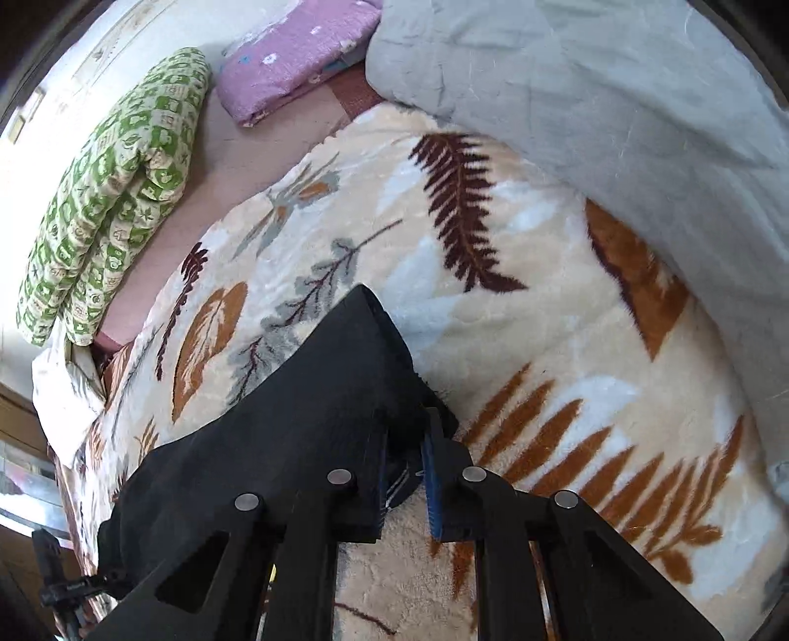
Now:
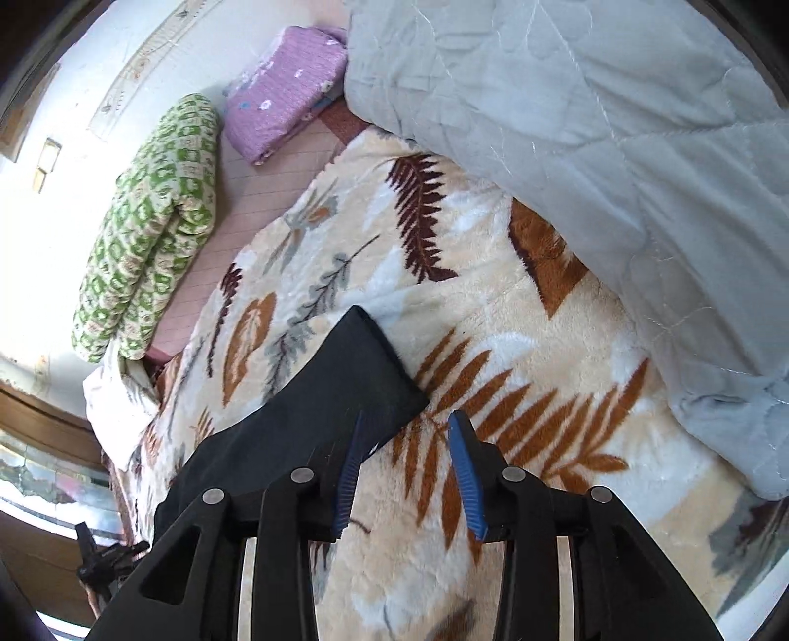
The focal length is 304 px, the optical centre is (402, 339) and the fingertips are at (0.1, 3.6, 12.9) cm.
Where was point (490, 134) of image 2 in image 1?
[615, 112]
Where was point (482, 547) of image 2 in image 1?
out of view
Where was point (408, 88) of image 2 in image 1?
[478, 43]
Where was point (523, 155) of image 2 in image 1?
[667, 150]
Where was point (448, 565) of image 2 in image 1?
out of view
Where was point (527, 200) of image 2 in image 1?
[626, 207]
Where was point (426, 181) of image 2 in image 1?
[466, 163]
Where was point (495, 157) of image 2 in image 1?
[610, 142]
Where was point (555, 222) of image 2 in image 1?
[674, 241]
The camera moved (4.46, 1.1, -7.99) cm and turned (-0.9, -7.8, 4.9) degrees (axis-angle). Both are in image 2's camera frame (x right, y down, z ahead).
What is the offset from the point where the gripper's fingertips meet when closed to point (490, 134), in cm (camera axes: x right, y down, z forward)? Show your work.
Same point in image 1: (615, 112)
Lens distortion: too large to triangulate
Depth ≈ 15.1 cm
Right of the camera ≈ 5.4 cm
Down from the camera ≈ -12.6 cm
Offset = (right, down, depth) - fingertips = (5.4, -12.6, 15.1) - (0.1, 3.6, 12.9) = (5.3, -16.2, 2.2) cm
If I closed now, would that point be between the fingertips? no
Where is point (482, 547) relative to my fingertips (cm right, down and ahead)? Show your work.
Same point in image 1: out of view, so can't triangulate
Depth ≈ 13.5 cm
Right of the camera ≈ 4.4 cm
Down from the camera ≈ 11.5 cm
Offset = (right, down, depth) - fingertips = (4.4, 11.5, 13.5) - (0.1, 3.6, 12.9) = (4.3, 7.9, 0.6) cm
If I closed now, would that point be between the fingertips? no
